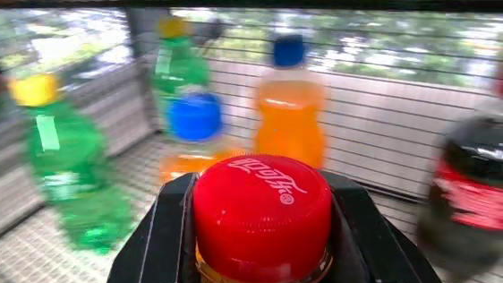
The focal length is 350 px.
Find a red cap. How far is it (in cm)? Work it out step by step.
Position in the image: (260, 208)
Endpoints: (195, 227), (330, 227)
Span in the image = 330 - 195 = 135 px
Actual span ~ 2.8 cm
Depth = focal length * actual span / span in the image = 350 * 2.8 / 135 = 7.3 cm
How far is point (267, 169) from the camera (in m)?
0.08
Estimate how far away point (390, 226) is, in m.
0.07
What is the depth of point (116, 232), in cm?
34.1
